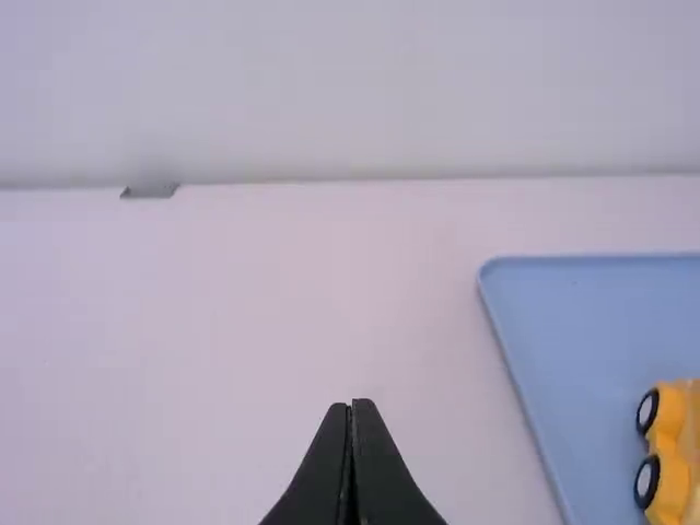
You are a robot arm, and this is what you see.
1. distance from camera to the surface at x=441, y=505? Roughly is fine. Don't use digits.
twenty-four centimetres
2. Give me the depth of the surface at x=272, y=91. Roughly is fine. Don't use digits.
fifty-one centimetres
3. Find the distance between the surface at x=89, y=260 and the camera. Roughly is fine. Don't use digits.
forty-two centimetres
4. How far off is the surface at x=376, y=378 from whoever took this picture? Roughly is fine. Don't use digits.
thirty centimetres
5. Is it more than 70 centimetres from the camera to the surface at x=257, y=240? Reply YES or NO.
NO
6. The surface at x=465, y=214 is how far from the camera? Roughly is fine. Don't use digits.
forty-eight centimetres
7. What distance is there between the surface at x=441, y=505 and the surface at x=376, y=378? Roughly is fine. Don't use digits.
nine centimetres
